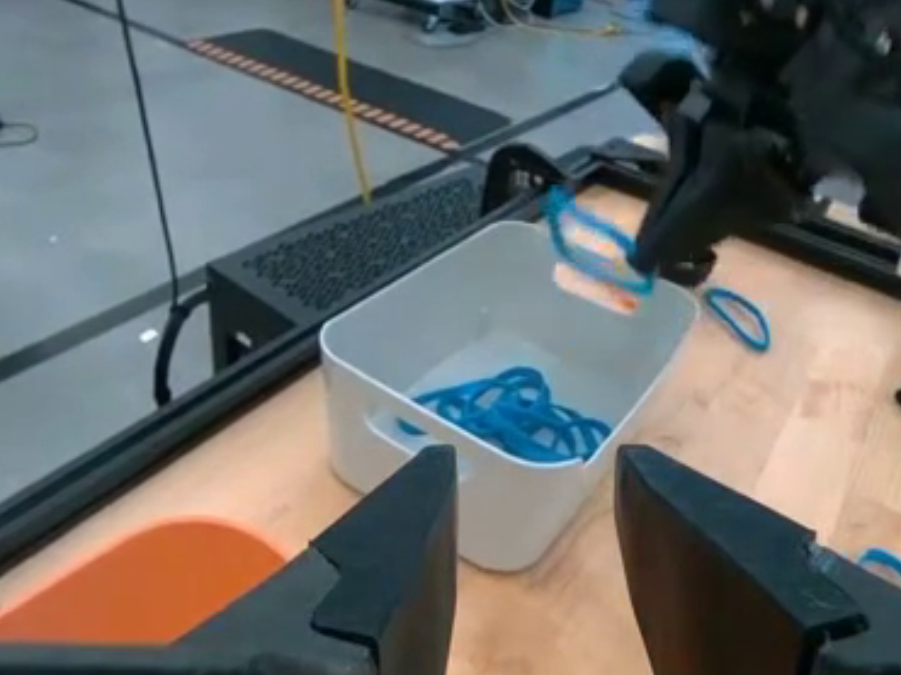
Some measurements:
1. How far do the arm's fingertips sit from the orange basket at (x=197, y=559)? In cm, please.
Estimated at 20.5 centimetres.
